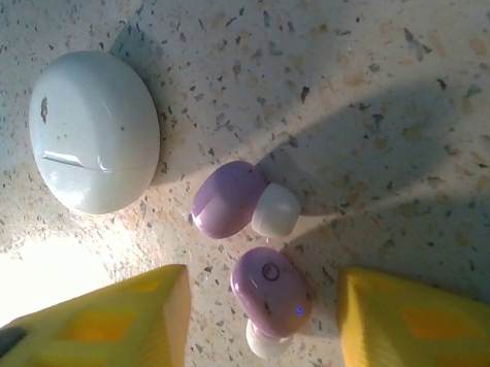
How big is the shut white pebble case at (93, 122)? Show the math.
Actual span ≈ 4.7 cm
Edges: (93, 51), (93, 213)
Span in pixels = 213 - 51 = 162 px
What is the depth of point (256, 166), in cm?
10.3
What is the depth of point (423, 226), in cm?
8.1
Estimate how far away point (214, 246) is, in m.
0.115
